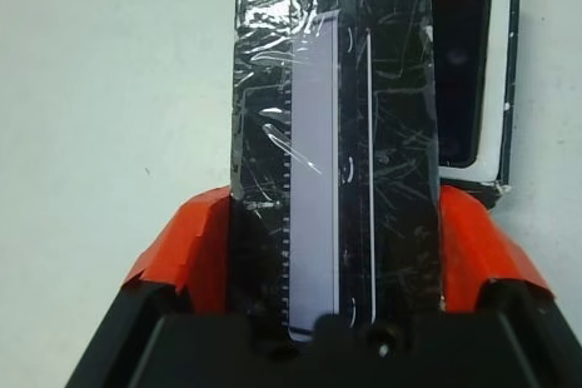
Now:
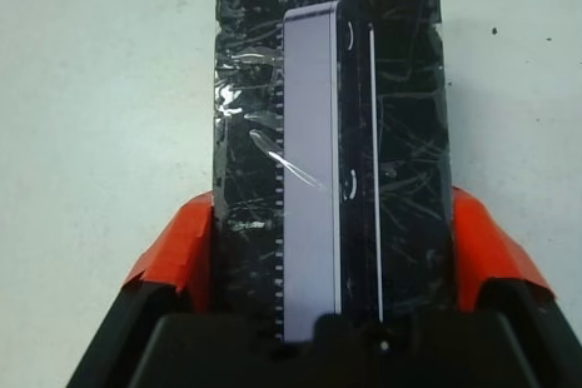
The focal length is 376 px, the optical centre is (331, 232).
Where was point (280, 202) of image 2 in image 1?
moved
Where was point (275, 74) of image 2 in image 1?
moved
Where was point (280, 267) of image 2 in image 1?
moved
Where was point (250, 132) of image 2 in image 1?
moved
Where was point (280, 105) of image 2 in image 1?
moved
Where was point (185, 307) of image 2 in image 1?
on the gripper
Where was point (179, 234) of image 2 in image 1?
on the gripper
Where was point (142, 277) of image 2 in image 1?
on the gripper
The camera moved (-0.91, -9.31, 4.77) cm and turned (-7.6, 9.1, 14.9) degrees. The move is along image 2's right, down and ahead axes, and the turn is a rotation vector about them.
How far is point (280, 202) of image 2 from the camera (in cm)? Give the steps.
Match in image 1: it moved, so can't triangulate
Depth ≈ 10.2 cm
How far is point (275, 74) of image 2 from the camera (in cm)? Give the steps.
Match in image 1: it moved, so can't triangulate
Depth ≈ 10.6 cm
